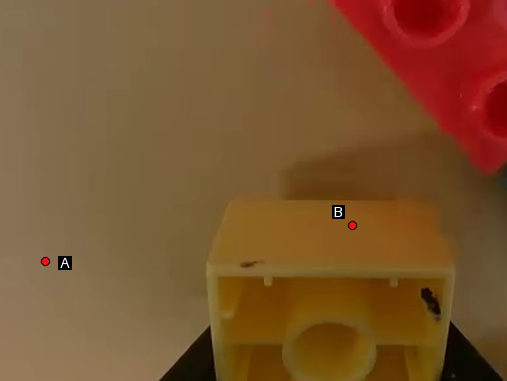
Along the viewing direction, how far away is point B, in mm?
75
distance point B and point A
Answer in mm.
62
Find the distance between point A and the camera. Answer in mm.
104
